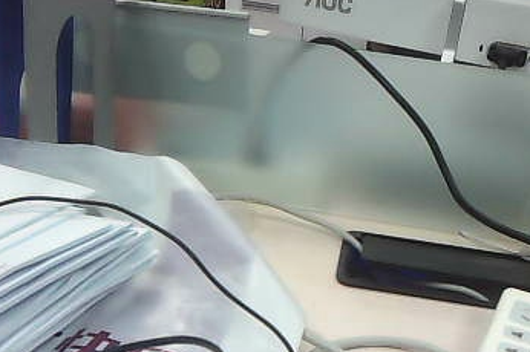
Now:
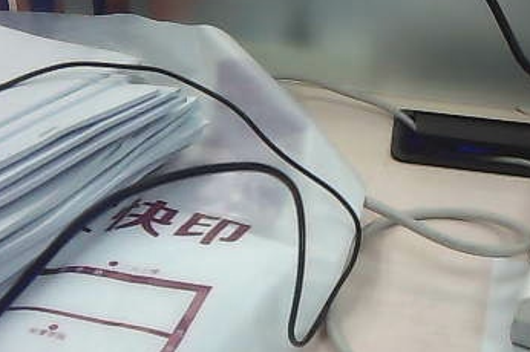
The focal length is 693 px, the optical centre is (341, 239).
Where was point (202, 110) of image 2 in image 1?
[153, 242]
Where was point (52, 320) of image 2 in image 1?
out of view
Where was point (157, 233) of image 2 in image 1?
out of view
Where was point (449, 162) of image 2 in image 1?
[391, 288]
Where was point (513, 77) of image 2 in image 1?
[456, 203]
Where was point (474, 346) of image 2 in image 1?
out of view
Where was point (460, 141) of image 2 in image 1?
[402, 267]
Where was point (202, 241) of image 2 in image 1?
out of view
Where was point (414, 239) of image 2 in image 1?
out of view
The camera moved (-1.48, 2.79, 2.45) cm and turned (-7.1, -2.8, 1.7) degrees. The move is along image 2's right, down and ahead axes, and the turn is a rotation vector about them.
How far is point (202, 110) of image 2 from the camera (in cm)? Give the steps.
Match in image 1: (153, 242)
Lens distortion: small
Without the rotation = (153, 242) rotated by (7.1, 2.8, -1.7) degrees = (187, 161)
Disparity in y = 161 - 110 = 51 px
Pixels from centre = 161 - 239 = -78 px
Depth = (focal length * move down - pixels from centre * move ahead) / disparity = (693 * 2.79 - (-78) * 2.45) / 51 = (1933.47 - (-191.1)) / 51 = 2124.57 / 51 = 41.7 cm
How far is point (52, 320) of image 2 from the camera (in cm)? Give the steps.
Match in image 1: out of view, so can't triangulate
Estimated depth ≈ 29.2 cm
